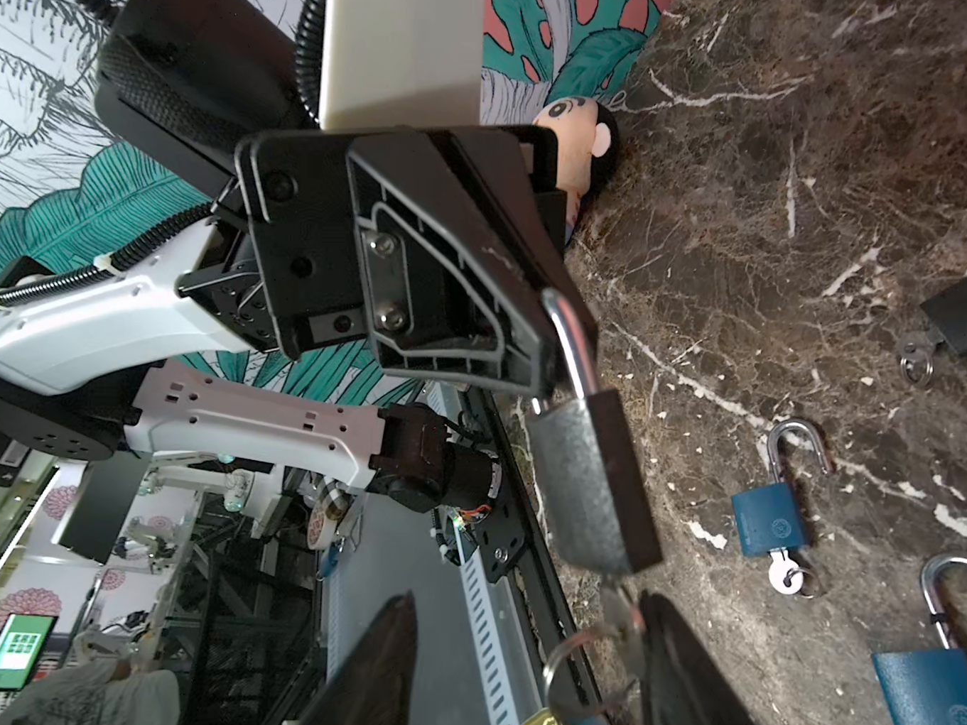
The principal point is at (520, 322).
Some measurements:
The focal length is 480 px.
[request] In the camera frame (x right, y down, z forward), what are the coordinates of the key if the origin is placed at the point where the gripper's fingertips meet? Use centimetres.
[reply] (2.0, 0.1, 0.3)
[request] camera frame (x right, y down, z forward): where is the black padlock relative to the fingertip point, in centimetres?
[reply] (1.3, -2.9, -1.1)
